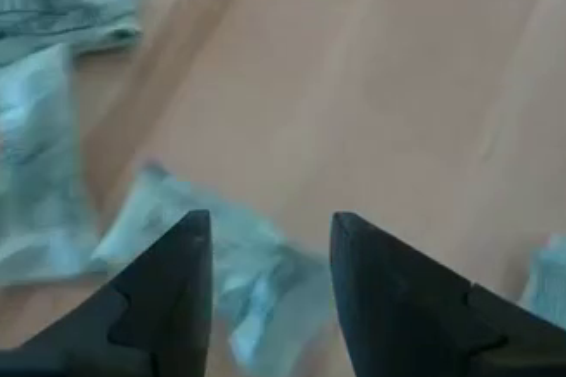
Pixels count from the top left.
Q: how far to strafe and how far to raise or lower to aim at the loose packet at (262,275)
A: Left: 1 mm / down: 16 mm.
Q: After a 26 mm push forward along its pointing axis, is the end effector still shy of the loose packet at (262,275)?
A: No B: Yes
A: A
